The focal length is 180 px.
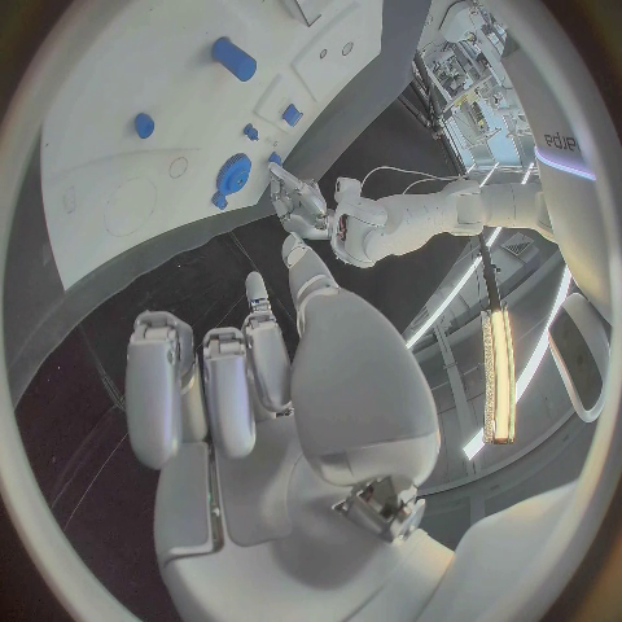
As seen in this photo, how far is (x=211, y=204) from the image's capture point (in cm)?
25.3

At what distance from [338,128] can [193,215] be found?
0.425 metres

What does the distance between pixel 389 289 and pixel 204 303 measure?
3.715ft

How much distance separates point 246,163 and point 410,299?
4.304ft

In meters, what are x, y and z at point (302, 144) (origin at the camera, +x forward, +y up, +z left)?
(0.333, 0.305, 0.007)

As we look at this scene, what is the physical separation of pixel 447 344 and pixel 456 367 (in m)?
0.305

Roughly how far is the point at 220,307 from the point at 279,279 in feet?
1.023

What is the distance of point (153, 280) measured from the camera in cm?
51.6

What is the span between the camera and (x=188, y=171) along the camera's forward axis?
0.158m

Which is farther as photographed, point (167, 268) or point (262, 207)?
point (167, 268)

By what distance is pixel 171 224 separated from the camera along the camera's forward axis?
0.652 ft

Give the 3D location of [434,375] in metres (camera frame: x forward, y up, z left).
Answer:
(2.112, -0.768, -1.911)

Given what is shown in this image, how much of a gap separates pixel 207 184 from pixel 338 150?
55.7 cm

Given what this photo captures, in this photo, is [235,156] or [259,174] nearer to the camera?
[235,156]

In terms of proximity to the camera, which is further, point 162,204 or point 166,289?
point 166,289

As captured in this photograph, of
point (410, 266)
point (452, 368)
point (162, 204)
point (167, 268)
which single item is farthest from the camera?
point (452, 368)

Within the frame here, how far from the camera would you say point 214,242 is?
703 millimetres

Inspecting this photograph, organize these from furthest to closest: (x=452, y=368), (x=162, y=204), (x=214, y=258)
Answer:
1. (x=452, y=368)
2. (x=214, y=258)
3. (x=162, y=204)

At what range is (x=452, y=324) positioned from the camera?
2.622m

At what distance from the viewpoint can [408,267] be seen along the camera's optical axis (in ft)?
3.679

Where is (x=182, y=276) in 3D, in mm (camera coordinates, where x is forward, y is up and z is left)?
(606, 111, 505)

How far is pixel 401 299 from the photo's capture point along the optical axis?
1.178 m

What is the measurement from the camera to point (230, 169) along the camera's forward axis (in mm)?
206
